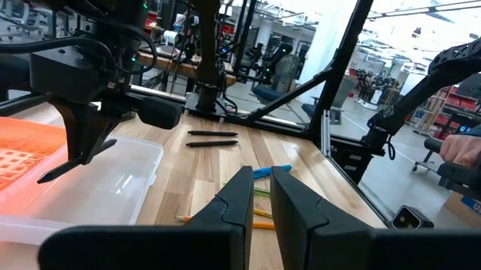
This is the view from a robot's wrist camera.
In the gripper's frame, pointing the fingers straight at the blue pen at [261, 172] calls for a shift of 0.028m to the right and 0.185m down.
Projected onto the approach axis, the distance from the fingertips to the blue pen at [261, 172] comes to 0.350m.
